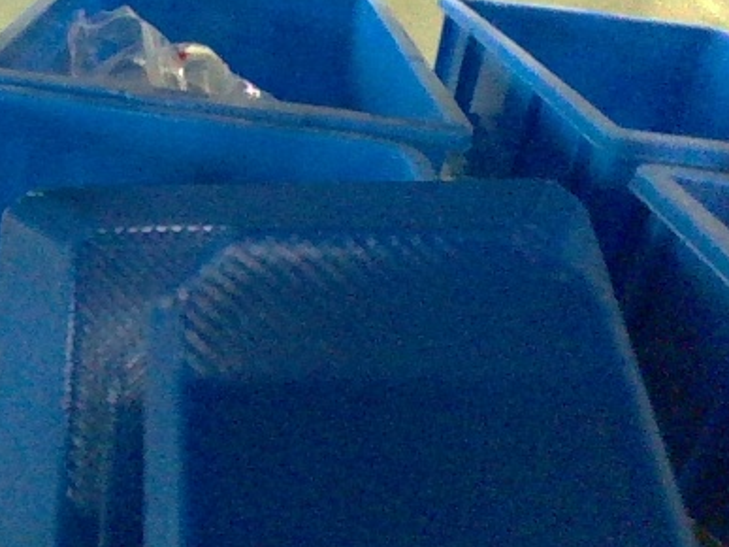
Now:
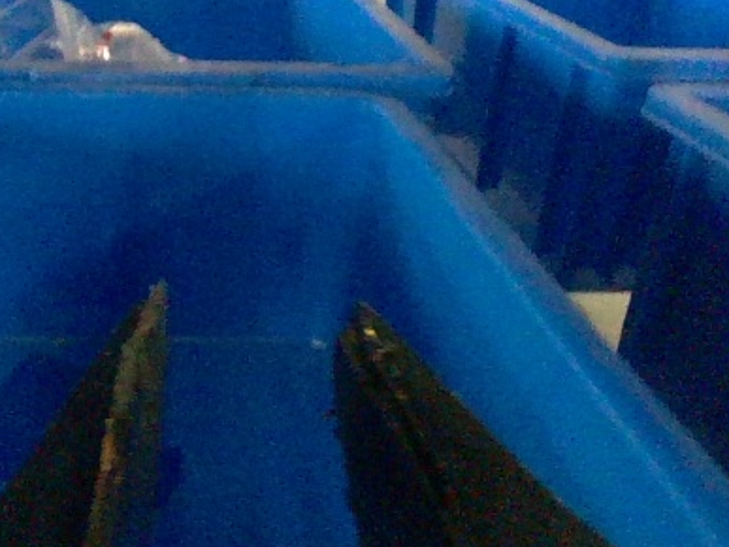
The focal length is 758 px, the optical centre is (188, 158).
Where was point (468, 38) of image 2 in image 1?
[505, 95]
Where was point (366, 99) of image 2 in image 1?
[395, 147]
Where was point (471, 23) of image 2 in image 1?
[508, 84]
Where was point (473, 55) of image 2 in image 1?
[508, 110]
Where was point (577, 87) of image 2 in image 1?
[582, 155]
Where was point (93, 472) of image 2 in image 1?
on the gripper
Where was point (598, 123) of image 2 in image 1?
[596, 188]
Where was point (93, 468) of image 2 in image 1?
on the gripper
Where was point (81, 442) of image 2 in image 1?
on the gripper
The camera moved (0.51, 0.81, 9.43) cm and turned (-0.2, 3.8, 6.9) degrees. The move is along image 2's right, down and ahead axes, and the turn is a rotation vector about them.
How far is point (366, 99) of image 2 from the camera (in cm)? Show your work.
Same point in image 1: (395, 147)
Lens distortion: small
With the camera's turn undone = (395, 147) rotated by (0.2, -3.8, -6.9) degrees = (339, 123)
Shift in x = 339 - 366 = -27 px
Pixels from centre = 339 - 188 = 151 px
Depth = (focal length × move right - pixels from centre × move ahead) / shift = (758 × 0.51 - 151 × 9.43) / (-27) = (386.58 - 1423.93) / (-27) = -1037.35 / (-27) = 38.4 cm
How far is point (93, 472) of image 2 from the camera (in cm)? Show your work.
Same point in image 1: it moves with the camera, so can't triangulate
Depth ≈ 6.8 cm
